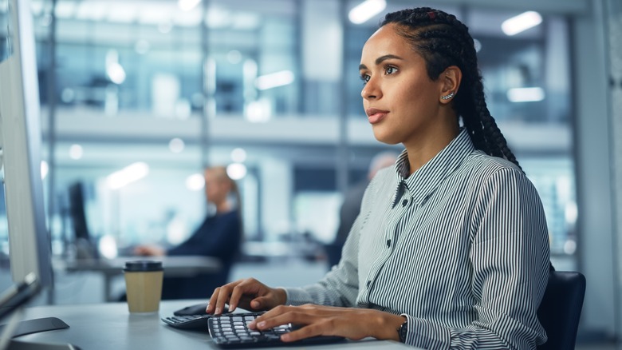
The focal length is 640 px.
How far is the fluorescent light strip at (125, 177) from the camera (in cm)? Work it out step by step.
Edge pixels: (107, 185), (148, 165)
True span ≈ 38.3 cm
Span in pixels = √((148 - 107)² + (185 - 165)²) = 46 px
Distance from the camera = focal length · true span / span in pixels = 640 · 38.3 / 46 = 532.9 cm
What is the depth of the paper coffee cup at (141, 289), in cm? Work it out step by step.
Edge pixels: (143, 260), (143, 313)
True span ≈ 11.9 cm
Span in pixels = 313 - 260 = 53 px
Distance from the camera = focal length · true span / span in pixels = 640 · 11.9 / 53 = 143.7 cm
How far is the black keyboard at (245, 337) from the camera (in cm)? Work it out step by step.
Edge pixels: (215, 344), (344, 338)
True span ≈ 19.1 cm
Span in pixels = √((344 - 215)² + (344 - 338)²) = 129 px
Distance from the camera = focal length · true span / span in pixels = 640 · 19.1 / 129 = 94.8 cm
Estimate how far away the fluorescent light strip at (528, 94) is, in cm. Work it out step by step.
Edge pixels: (506, 95), (545, 93)
True span ≈ 36.0 cm
Span in pixels = √((545 - 506)² + (95 - 93)²) = 39 px
Distance from the camera = focal length · true span / span in pixels = 640 · 36.0 / 39 = 590.8 cm
